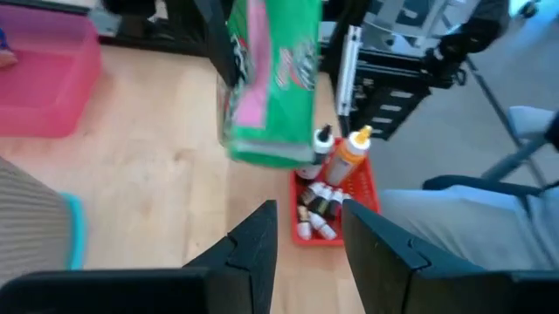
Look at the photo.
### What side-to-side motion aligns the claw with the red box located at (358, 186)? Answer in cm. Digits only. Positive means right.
+9.7

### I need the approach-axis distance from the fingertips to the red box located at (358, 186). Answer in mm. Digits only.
266

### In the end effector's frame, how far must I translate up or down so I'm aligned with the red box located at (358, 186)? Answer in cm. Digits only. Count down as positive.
+11.5

